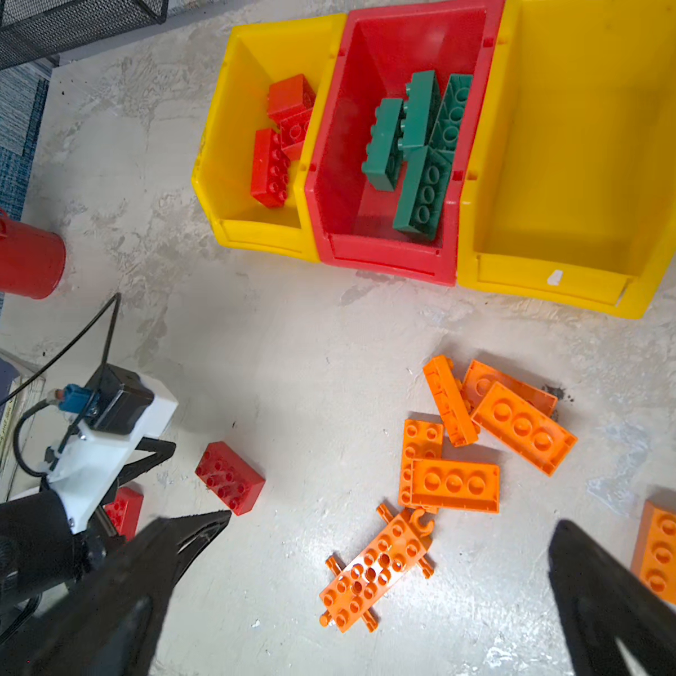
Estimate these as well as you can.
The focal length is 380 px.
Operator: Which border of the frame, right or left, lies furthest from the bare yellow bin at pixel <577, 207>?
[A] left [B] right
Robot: A
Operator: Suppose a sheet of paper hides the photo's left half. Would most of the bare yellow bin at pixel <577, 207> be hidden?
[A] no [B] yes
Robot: A
